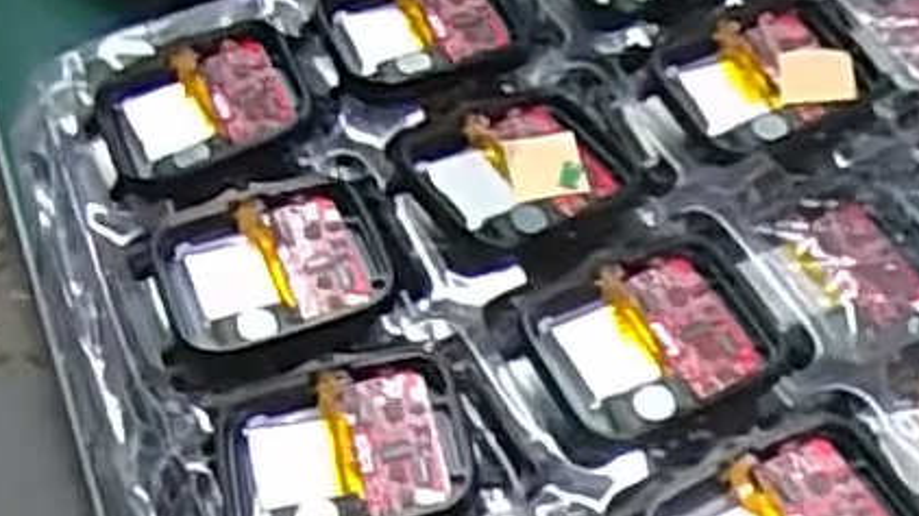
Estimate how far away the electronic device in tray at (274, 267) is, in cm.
25.7
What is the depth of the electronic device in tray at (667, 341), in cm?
24.6
